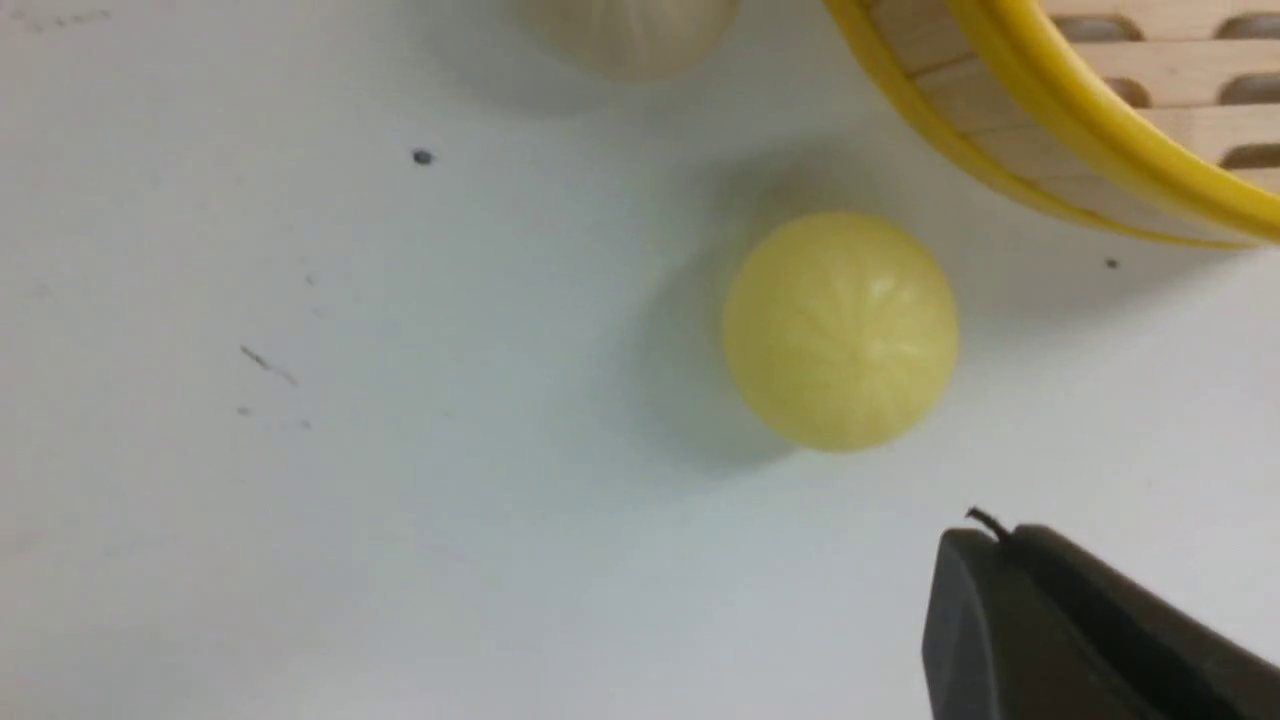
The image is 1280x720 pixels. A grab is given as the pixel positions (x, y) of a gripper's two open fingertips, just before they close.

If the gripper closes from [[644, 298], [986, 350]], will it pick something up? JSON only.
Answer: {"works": true}

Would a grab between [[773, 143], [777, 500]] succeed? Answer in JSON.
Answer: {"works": true}

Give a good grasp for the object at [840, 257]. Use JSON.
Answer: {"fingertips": [[807, 181], [833, 462]]}

